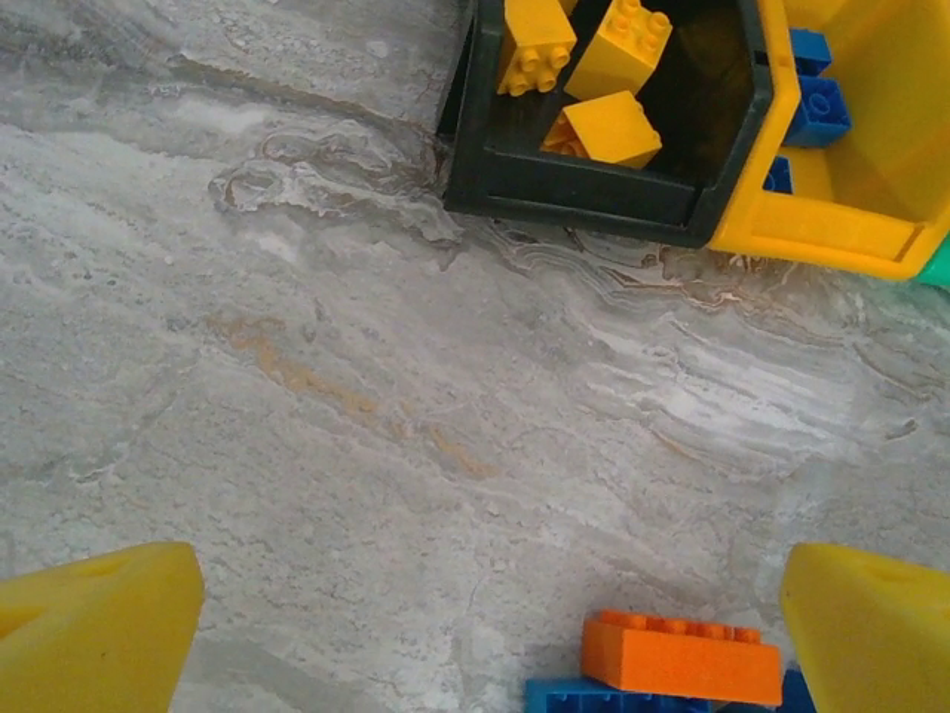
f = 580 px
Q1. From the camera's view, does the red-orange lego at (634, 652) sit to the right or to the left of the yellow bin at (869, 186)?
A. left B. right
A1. A.

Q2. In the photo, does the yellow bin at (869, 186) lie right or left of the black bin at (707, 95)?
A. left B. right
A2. B.

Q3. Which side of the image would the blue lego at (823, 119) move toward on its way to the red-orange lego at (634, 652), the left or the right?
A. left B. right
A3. A.

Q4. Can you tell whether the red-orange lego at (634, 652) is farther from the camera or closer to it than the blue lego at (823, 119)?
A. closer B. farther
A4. A.

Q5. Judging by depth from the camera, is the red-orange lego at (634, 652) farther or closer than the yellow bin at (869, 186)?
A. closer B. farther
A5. A.

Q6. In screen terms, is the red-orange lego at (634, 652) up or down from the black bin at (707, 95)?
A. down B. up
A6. A.

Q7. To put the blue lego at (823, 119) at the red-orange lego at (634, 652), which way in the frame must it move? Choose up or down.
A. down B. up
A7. A.

